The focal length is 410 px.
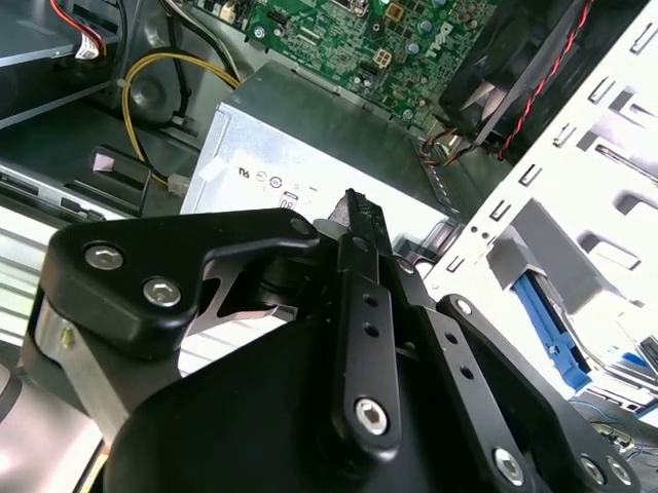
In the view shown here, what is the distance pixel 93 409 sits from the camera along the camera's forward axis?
0.234 feet

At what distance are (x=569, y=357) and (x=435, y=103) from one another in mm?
218

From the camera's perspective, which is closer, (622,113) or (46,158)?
(46,158)

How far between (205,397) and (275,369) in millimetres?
14

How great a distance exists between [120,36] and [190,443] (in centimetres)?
34.5

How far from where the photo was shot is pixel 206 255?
87 millimetres

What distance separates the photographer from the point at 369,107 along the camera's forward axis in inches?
13.18

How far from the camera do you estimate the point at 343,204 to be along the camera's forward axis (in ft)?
0.49

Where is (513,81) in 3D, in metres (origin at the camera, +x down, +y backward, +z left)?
(-0.080, -0.199, -0.092)

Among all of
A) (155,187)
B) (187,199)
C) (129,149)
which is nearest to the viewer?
(187,199)

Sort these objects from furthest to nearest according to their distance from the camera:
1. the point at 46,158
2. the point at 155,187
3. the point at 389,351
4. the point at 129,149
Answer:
the point at 129,149, the point at 155,187, the point at 46,158, the point at 389,351

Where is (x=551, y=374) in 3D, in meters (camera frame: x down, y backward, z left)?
(0.163, -0.503, -0.279)

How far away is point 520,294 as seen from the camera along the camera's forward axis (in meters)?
0.37

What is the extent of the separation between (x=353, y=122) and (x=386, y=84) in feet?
0.19

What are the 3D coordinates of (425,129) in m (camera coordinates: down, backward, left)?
(-0.094, -0.335, -0.080)

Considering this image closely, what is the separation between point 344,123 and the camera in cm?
27.2

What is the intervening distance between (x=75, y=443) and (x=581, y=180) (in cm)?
53.7

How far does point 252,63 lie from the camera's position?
32.2 cm

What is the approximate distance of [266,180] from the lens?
21.4cm

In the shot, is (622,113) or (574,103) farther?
(622,113)

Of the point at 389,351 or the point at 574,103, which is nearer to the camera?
the point at 389,351

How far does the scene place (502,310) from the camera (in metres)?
0.45
